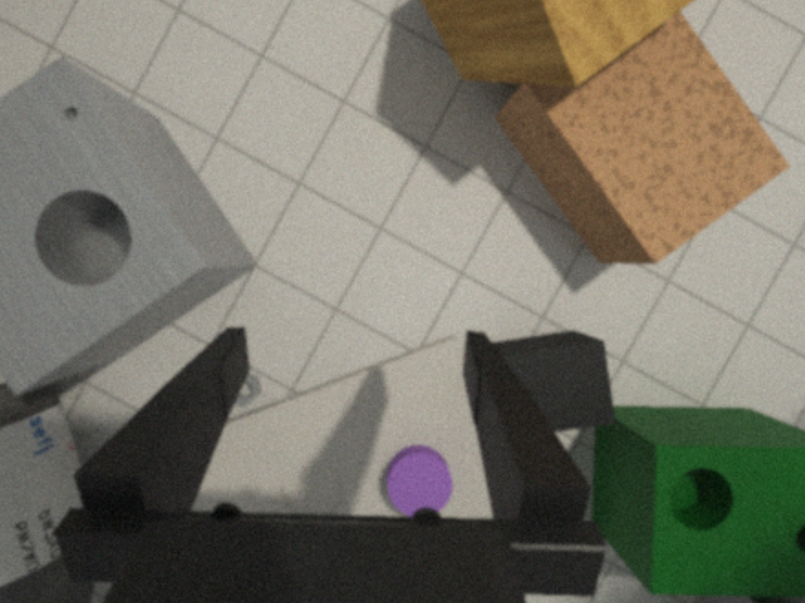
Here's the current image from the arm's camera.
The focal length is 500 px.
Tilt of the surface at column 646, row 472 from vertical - 2°
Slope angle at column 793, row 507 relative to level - 0°
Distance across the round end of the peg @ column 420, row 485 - 2.8 centimetres
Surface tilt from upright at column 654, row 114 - 90°
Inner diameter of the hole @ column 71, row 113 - 0.4 centimetres
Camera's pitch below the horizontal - 84°
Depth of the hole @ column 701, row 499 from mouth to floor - 1.6 centimetres
